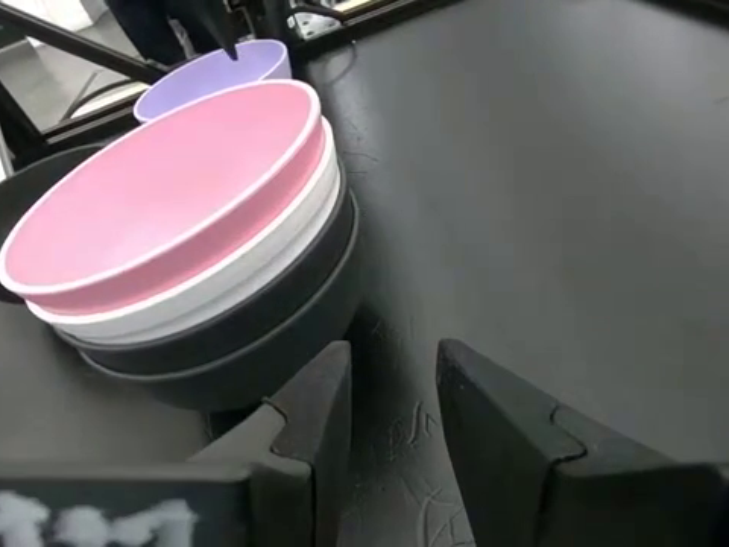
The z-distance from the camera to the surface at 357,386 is 25 cm.
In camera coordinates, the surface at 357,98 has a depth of 50 cm.
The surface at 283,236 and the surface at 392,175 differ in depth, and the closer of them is the surface at 283,236.
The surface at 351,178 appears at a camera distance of 39 cm.
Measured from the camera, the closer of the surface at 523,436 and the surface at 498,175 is the surface at 523,436.
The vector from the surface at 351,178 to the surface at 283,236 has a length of 23 cm.
